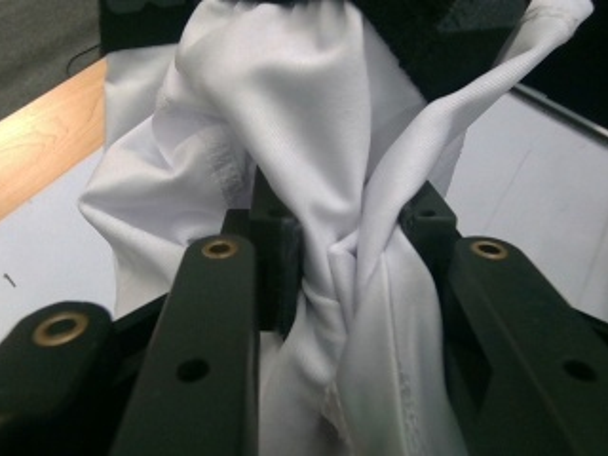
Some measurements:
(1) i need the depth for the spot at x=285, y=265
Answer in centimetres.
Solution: ~8.9 centimetres
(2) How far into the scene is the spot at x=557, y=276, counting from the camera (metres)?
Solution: ~0.347 metres
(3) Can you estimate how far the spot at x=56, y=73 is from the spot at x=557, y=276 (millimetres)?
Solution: ~1341 millimetres
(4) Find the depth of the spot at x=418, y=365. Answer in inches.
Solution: ~3.1 inches
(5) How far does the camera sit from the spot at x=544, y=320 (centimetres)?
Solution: ~6.3 centimetres
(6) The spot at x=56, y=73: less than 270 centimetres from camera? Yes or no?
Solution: Yes
